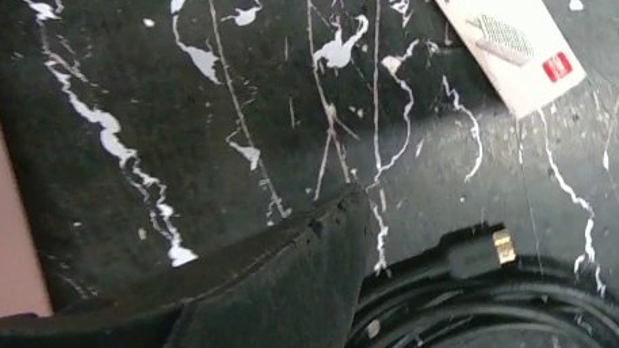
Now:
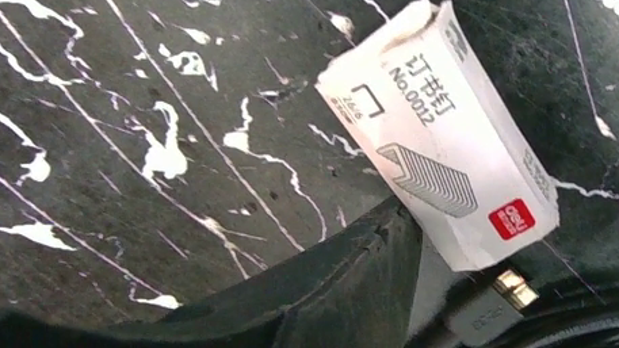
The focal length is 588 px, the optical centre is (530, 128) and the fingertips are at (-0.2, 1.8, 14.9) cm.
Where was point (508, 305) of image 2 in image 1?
[495, 254]
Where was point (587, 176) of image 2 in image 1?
[579, 186]
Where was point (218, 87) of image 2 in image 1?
[405, 26]
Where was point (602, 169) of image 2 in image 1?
[591, 187]
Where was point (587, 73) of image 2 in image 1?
[614, 124]
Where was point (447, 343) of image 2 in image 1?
[439, 268]
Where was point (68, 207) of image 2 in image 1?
[242, 52]
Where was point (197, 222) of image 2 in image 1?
[321, 105]
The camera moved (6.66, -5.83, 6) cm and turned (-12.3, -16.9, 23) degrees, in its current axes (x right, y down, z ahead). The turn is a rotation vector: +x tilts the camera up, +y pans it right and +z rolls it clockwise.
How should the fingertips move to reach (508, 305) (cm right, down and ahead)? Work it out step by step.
Same point in image 1: (495, 254)
Lens distortion: small
Without the rotation = (495, 254) rotated by (12.3, 16.9, -23) degrees = (694, 99)
Disparity in y = 99 − 305 = -206 px
Pixels from centre = 99 − 128 = -29 px
Depth = (focal length × move down − pixels from centre × move ahead) ÷ disparity = (588 × (-5.83) − (-29) × 6) ÷ (-206) = (-3428.04 − (-174)) ÷ (-206) = -3254.04 ÷ (-206) = 15.8 cm
Right of the camera = (x − centre x) × depth ÷ focal length = (508 − 530) × 15.8 ÷ 588 = -0.6 cm
Down from the camera = (y − centre y) × depth ÷ focal length = (305 − 128) × 15.8 ÷ 588 = 4.8 cm
From the fingertips = (right, down, depth) − fingertips = (-0.6, 4.8, 15.8) − (-0.2, 1.8, 14.9) = (-0.4, 3.0, 0.9) cm
Between the fingers? no
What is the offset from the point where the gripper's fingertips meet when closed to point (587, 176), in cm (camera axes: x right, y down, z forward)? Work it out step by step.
Same point in image 1: (579, 186)
Lens distortion: small
Without the rotation = (579, 186) rotated by (12.3, 16.9, -23) degrees = (755, -1)
Disparity in y = -1 − 176 = -177 px
Pixels from centre = -1 − 128 = -129 px
Depth = (focal length × move down − pixels from centre × move ahead) ÷ disparity = (588 × (-5.83) − (-129) × 6) ÷ (-177) = (-3428.04 − (-774)) ÷ (-177) = -2654.04 ÷ (-177) = 15.0 cm
Right of the camera = (x − centre x) × depth ÷ focal length = (587 − 530) × 15.0 ÷ 588 = 1.5 cm
Down from the camera = (y − centre y) × depth ÷ focal length = (176 − 128) × 15.0 ÷ 588 = 1.2 cm
From the fingertips = (right, down, depth) − fingertips = (1.5, 1.2, 15.0) − (-0.2, 1.8, 14.9) = (1.7, -0.6, 0.1) cm
Between the fingers? yes
